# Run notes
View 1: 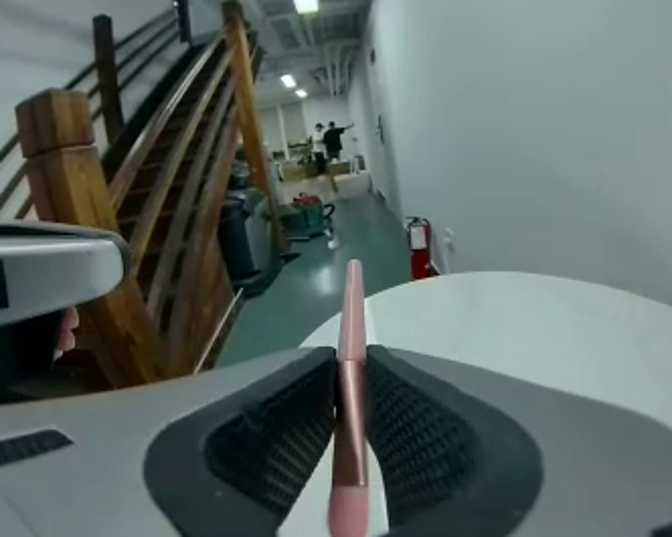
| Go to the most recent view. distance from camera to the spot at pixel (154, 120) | 1.13 metres |
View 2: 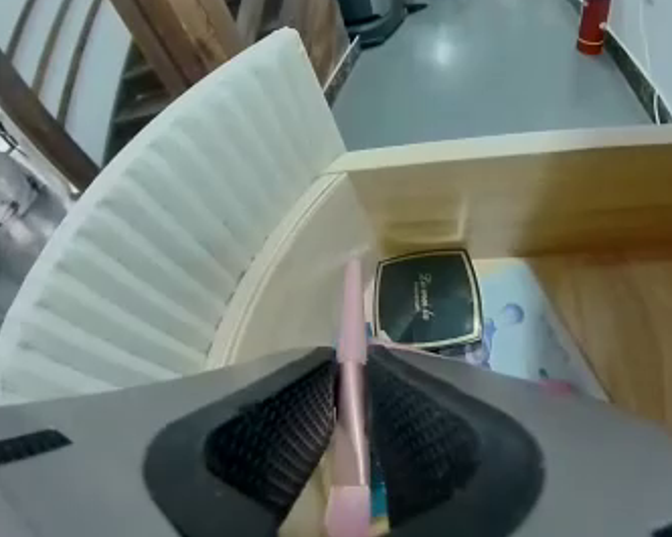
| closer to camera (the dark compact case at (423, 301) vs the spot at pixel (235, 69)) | The spot at pixel (235, 69) |
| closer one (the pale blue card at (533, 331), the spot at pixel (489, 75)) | The pale blue card at (533, 331) |
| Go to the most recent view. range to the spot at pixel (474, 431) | 0.06 metres |
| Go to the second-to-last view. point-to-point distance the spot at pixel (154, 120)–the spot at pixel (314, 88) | 3.85 metres |
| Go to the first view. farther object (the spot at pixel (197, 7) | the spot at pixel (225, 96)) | The spot at pixel (197, 7) |
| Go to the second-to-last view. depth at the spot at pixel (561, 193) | 0.61 metres |
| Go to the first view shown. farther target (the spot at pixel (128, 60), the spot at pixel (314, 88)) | The spot at pixel (314, 88) |
